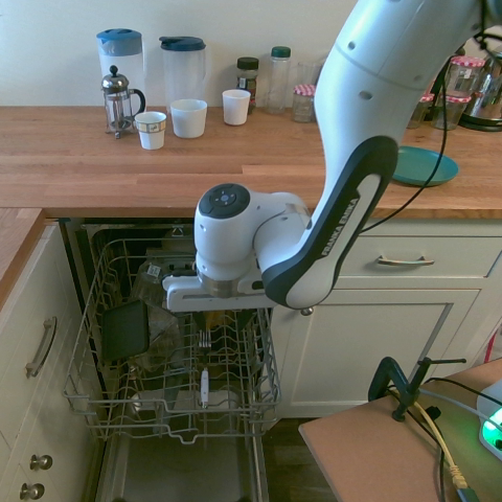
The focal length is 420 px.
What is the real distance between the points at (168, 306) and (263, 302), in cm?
16.2
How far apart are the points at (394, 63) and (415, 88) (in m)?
0.04
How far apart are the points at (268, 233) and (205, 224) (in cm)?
9.1
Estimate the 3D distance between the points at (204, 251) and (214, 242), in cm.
3.1
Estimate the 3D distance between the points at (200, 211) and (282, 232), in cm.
11.4
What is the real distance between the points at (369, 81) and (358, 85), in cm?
1.2
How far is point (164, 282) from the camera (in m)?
0.69
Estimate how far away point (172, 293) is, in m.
0.69
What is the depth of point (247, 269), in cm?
63.0
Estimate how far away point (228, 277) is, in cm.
61.7
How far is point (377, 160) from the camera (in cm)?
45.5
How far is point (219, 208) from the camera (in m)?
0.54
